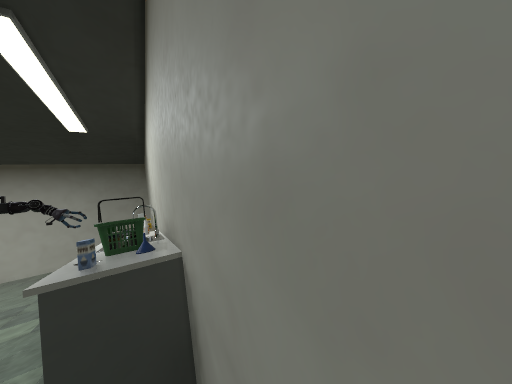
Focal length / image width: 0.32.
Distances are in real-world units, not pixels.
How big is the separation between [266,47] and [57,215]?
1640 millimetres

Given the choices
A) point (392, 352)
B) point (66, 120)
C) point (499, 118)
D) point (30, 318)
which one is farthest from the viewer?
point (66, 120)

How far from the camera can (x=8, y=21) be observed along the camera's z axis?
5.024 feet

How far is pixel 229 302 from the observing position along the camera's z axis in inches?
19.09

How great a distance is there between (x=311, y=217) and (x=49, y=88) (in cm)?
366.8

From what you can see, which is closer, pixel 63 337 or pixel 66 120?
pixel 63 337

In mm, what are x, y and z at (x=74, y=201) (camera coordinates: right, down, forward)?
(-5356, 280, 5374)

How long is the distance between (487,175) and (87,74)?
3.438 metres

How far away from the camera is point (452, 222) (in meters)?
0.120

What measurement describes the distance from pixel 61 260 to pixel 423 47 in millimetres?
7722

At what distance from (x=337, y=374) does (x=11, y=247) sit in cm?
785.2

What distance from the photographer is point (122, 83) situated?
2.502m

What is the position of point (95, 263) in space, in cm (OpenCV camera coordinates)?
(-91.4, 40.7, 103.8)

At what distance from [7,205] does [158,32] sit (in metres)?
1.375

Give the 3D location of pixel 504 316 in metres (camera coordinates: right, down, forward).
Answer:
(0.144, 0.072, 0.106)

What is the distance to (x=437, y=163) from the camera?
0.124 metres

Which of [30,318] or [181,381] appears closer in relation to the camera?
[181,381]

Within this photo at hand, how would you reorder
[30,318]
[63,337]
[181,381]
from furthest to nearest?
[30,318] → [181,381] → [63,337]

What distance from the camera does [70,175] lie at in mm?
5395

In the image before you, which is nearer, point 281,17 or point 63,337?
point 281,17

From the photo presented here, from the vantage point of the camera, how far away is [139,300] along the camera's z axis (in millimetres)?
948

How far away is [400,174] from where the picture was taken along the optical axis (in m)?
0.142

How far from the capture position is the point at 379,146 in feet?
0.501
